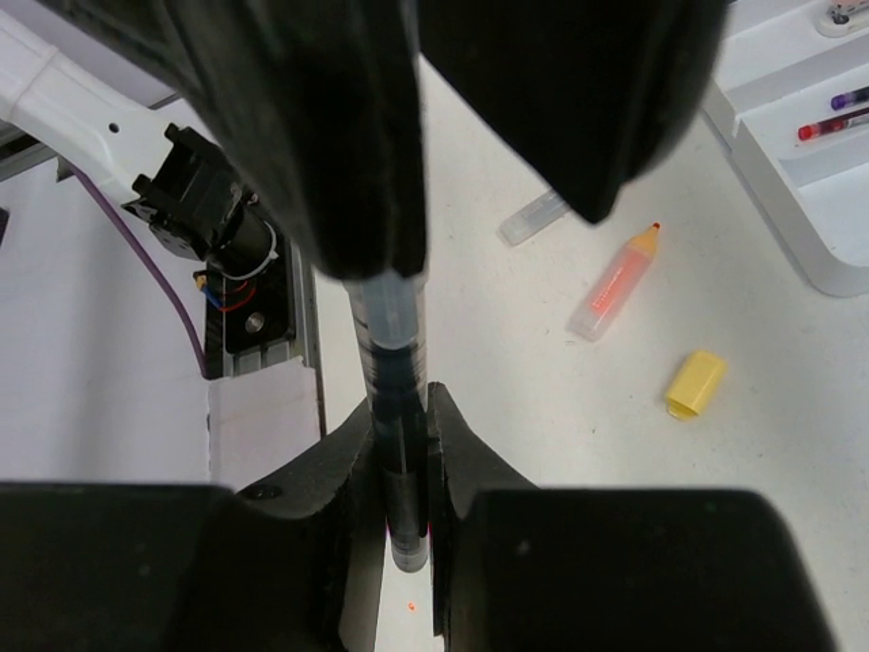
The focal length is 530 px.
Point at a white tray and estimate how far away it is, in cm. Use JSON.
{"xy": [780, 71], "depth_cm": 38.7}
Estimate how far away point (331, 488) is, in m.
0.076
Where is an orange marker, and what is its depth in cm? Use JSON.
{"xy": [595, 313], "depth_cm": 38.1}
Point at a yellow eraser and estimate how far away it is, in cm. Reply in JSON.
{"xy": [695, 383], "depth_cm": 33.7}
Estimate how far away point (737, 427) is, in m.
0.335
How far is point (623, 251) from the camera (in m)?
0.393
